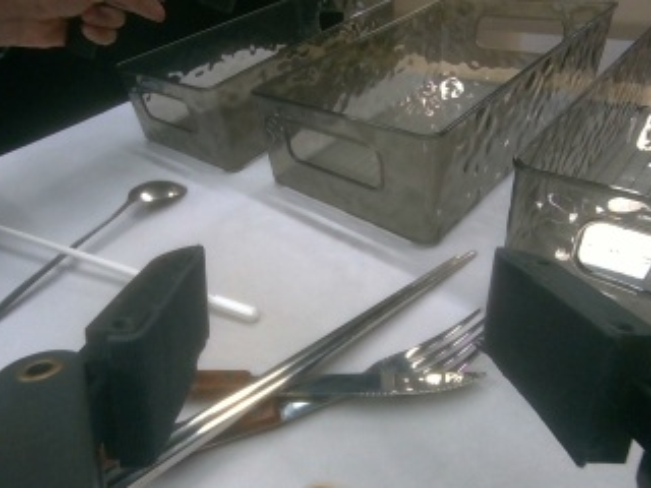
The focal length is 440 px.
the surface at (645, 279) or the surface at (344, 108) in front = the surface at (645, 279)
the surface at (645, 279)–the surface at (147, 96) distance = 39.5 centimetres
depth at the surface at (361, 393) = 19.9 centimetres
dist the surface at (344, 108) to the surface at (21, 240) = 29.0 centimetres
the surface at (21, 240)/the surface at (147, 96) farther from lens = the surface at (147, 96)
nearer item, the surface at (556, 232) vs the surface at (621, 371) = the surface at (621, 371)
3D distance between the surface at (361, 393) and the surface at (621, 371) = 14.2 centimetres
